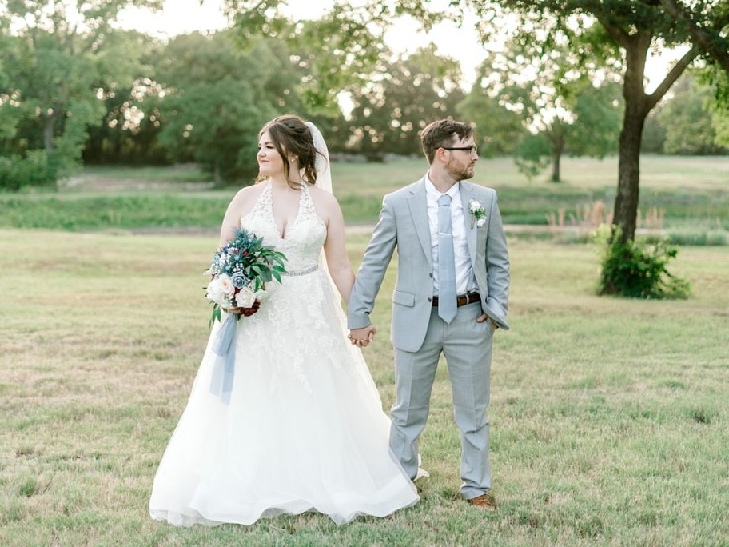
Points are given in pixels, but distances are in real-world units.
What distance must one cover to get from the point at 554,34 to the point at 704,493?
34.7 ft

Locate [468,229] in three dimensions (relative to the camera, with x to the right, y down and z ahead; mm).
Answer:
(582, -245, 4581)

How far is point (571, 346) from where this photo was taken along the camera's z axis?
31.3 ft

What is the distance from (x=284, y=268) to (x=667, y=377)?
455cm

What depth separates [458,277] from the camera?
4612 millimetres

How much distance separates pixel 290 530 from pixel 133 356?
5.13 m

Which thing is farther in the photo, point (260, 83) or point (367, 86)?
point (260, 83)

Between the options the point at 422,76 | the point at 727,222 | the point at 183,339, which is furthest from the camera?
the point at 422,76

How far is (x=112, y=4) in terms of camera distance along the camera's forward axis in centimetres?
4079

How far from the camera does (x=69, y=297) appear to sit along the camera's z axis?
1339 centimetres

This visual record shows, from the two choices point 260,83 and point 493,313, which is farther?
point 260,83

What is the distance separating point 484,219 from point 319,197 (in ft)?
3.46

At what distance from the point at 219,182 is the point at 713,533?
162 ft

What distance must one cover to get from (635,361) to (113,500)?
5856 millimetres

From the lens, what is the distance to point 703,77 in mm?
14384

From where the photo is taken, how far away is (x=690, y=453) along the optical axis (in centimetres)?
558

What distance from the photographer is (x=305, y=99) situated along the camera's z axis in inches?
647

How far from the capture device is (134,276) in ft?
54.8

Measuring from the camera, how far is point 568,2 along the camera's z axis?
40.4ft

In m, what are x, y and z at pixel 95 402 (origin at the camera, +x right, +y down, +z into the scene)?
(-2.31, 1.11, 6.95)

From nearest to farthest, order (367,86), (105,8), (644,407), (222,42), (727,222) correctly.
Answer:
(644,407) < (367,86) < (727,222) < (105,8) < (222,42)

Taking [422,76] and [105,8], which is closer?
[105,8]

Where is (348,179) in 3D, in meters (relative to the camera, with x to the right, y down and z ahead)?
(-1.08, -6.16, 53.30)
